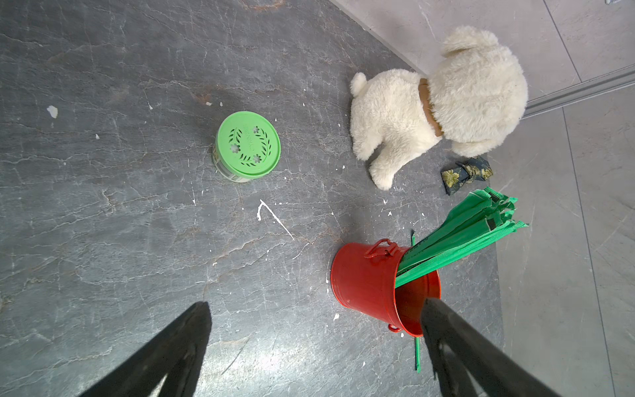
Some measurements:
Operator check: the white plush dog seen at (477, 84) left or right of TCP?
Right

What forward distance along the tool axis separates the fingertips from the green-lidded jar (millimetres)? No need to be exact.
~160 mm

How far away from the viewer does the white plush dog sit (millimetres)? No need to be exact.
~266 mm

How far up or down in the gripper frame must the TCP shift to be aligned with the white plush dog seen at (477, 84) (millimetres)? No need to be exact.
Up by 73 mm

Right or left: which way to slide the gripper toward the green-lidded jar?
Left

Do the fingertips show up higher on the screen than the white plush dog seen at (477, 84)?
No

